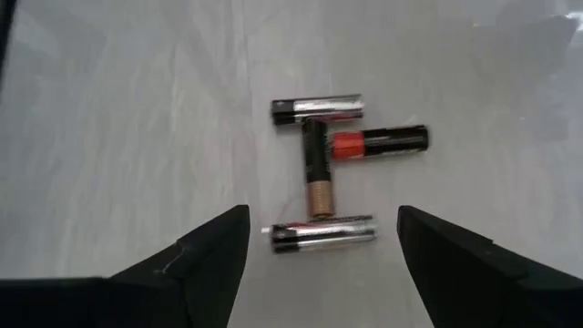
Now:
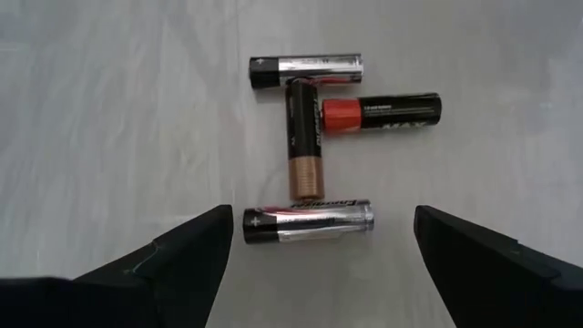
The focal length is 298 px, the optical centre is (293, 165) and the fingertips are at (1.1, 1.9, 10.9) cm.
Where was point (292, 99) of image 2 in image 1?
[307, 134]
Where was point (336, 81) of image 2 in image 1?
[342, 117]
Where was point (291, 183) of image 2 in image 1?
[308, 203]
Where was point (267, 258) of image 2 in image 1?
[288, 266]
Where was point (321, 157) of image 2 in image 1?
[331, 181]
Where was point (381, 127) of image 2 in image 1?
[380, 154]
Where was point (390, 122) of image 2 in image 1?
[388, 150]
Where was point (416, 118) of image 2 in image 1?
[409, 146]
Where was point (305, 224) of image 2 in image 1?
[320, 236]
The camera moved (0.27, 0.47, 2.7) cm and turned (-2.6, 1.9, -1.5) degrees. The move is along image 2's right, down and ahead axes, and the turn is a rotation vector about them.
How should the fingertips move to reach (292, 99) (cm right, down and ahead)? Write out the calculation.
In image 1: (307, 134)
Lens distortion: small
Without the rotation = (307, 134) rotated by (2.6, -1.9, 1.5) degrees = (298, 121)
Disparity in y = 121 - 99 = 22 px
Pixels from centre = 121 - 165 = -44 px
Depth = (focal length * move down - pixels from centre * move ahead) / disparity = (298 * 0.47 - (-44) * 2.7) / 22 = (140.06 - (-118.8)) / 22 = 258.86 / 22 = 11.8 cm
Right of the camera = (x - centre x) * depth / focal length = (292 - 293) * 11.8 / 298 = 0.0 cm
Down from the camera = (y - centre y) * depth / focal length = (99 - 165) * 11.8 / 298 = -2.6 cm
From the fingertips = (right, down, depth) - fingertips = (0.0, -2.6, 11.8) - (1.1, 1.9, 10.9) = (-1.1, -4.5, 0.9) cm
Between the fingers? no
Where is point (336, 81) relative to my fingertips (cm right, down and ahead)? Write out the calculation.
In image 1: (342, 117)
Lens distortion: small
Without the rotation = (342, 117) rotated by (2.6, -1.9, 1.5) degrees = (334, 104)
Disparity in y = 104 - 81 = 23 px
Pixels from centre = 104 - 165 = -61 px
Depth = (focal length * move down - pixels from centre * move ahead) / disparity = (298 * 0.47 - (-61) * 2.7) / 23 = (140.06 - (-164.7)) / 23 = 304.76 / 23 = 13.3 cm
Right of the camera = (x - centre x) * depth / focal length = (336 - 293) * 13.3 / 298 = 1.9 cm
Down from the camera = (y - centre y) * depth / focal length = (81 - 165) * 13.3 / 298 = -3.7 cm
From the fingertips = (right, down, depth) - fingertips = (1.9, -3.7, 13.3) - (1.1, 1.9, 10.9) = (0.8, -5.6, 2.4) cm
Between the fingers? no
